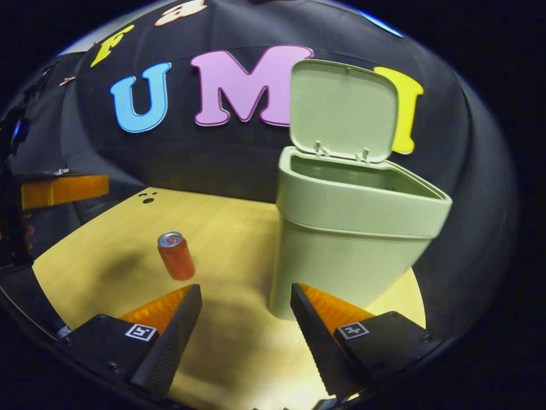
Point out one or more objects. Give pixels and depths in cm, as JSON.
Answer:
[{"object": "bin", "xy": [347, 239], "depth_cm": 15.9}]

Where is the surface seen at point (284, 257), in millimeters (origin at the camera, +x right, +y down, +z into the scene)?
(14, 65, 195)

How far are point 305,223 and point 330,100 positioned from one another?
0.242 m

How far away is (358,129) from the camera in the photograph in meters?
0.268

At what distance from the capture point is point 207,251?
1.442 ft

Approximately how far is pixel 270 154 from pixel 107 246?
604 millimetres

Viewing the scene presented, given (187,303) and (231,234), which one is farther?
(231,234)

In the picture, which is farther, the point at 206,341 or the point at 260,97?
the point at 260,97

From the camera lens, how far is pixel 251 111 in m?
0.449

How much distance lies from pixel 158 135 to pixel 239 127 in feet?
1.058

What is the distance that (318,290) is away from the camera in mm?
127

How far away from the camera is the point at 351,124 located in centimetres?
26.6

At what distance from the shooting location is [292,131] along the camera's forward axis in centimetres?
28.7

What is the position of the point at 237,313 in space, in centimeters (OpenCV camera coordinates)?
(-5.9, 23.2, 28.3)

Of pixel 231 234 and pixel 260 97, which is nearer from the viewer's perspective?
pixel 260 97

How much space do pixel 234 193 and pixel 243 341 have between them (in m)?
0.557

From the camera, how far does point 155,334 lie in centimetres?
5.2

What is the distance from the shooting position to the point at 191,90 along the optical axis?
416mm
